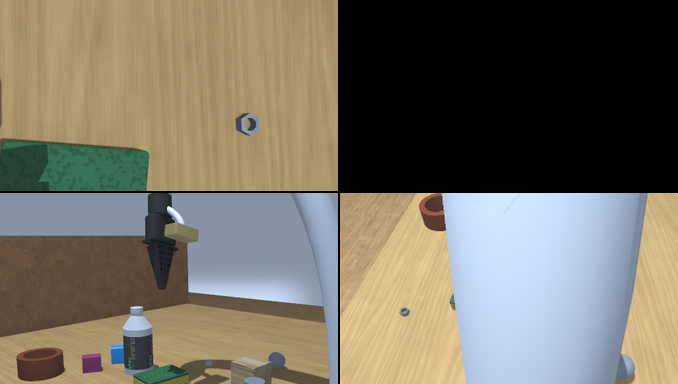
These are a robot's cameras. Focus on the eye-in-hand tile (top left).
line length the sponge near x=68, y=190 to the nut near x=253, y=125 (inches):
6.3
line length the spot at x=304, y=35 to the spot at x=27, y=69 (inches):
9.5
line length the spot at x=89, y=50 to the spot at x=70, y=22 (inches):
1.0
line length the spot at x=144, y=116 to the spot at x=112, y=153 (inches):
1.9
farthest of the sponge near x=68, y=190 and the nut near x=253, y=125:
nut
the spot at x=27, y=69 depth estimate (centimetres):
29.0
